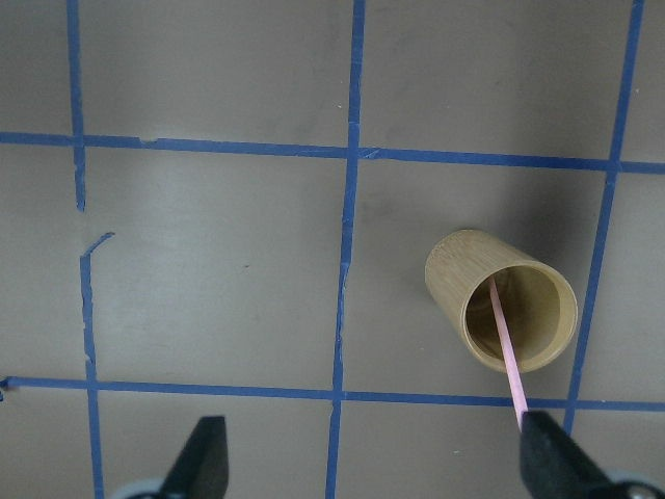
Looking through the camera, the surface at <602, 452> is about fifty centimetres away.
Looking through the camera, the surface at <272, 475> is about fifty centimetres away.
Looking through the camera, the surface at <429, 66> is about forty-two centimetres away.
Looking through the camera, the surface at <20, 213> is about forty-four centimetres away.
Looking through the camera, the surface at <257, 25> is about forty-one centimetres away.
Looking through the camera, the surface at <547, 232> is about forty-five centimetres away.
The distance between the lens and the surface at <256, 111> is forty-three centimetres.
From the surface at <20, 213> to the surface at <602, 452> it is sixty-two centimetres.
